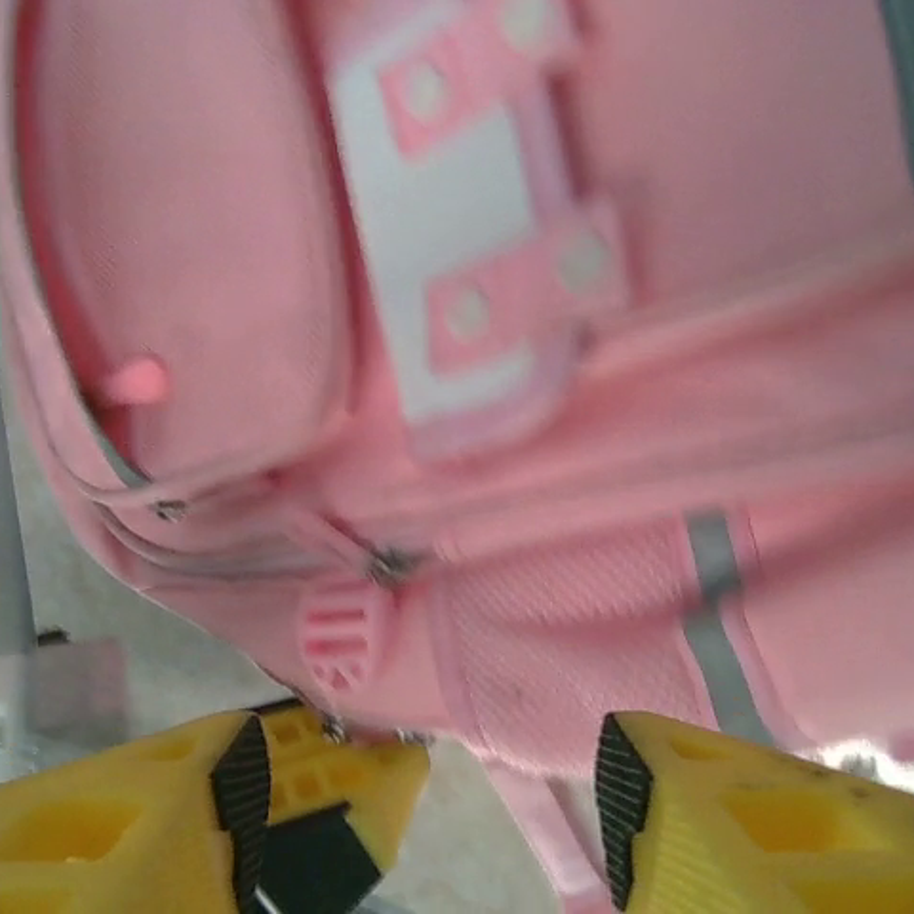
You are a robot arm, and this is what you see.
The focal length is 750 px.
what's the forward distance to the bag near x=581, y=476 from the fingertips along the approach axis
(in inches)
Approximately 3.6in.
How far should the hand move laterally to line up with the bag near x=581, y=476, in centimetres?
Roughly 3.6cm right.
